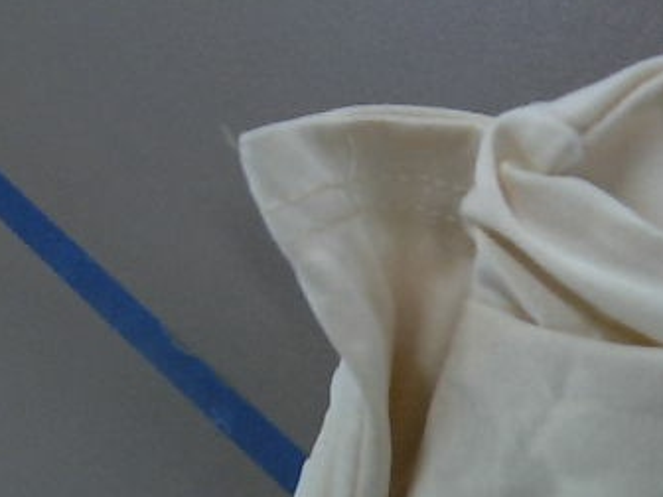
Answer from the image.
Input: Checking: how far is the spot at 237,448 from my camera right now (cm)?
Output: 22.1cm
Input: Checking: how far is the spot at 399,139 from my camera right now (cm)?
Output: 17.1cm
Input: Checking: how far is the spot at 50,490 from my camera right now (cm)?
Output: 24.5cm
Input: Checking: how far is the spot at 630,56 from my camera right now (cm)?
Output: 19.4cm
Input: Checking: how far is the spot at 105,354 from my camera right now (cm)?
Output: 24.4cm
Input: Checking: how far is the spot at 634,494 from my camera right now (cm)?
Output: 14.8cm
